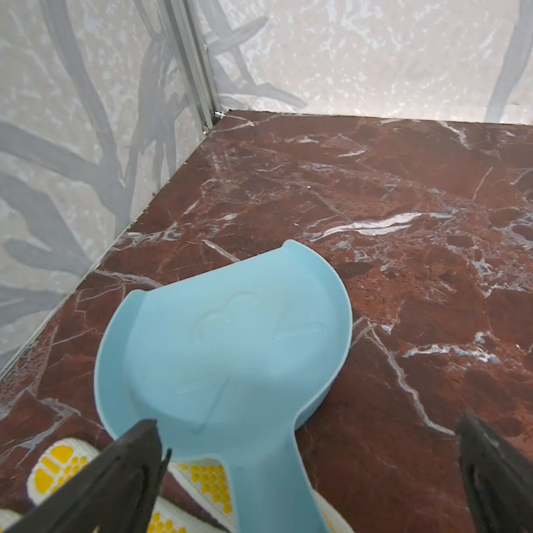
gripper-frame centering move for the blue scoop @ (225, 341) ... 5.3 cm left; 3.8 cm down
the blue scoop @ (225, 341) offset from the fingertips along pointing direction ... 8.6 cm
